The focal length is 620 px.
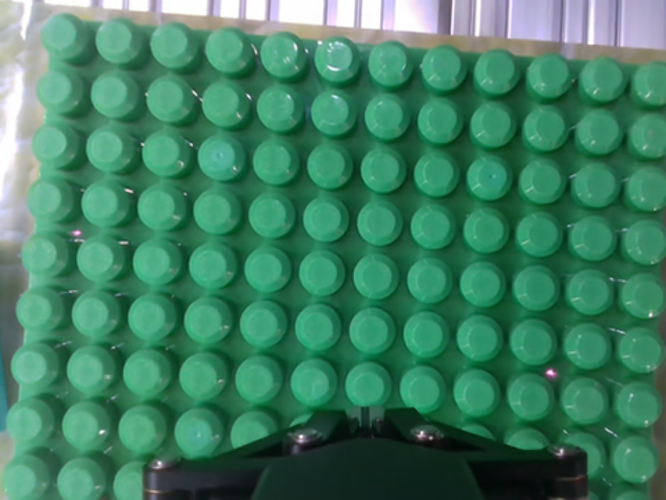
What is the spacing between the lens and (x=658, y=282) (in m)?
0.364

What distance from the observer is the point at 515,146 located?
37.5cm

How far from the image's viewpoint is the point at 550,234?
362 millimetres

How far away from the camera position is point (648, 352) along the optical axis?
1.179 ft

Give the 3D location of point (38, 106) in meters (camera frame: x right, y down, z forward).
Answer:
(-0.198, -0.097, 0.440)

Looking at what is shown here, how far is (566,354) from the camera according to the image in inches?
14.30

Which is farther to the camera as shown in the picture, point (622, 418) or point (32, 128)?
point (32, 128)

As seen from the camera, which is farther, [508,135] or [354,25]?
[354,25]

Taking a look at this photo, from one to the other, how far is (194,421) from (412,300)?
0.472 ft

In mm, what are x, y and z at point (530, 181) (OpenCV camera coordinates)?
(117, -41, 364)

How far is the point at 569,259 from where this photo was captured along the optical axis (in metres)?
0.371

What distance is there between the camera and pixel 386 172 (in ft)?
1.209

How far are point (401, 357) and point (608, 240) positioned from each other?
0.462 ft

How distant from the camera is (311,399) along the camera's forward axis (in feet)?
1.199

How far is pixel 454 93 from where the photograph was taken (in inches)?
14.85

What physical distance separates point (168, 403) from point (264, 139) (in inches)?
6.54

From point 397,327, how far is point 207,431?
12.5 cm

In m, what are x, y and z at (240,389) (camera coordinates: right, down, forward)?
(-0.053, 0.081, 0.368)

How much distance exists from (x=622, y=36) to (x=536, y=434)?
282 millimetres

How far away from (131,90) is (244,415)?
200 mm
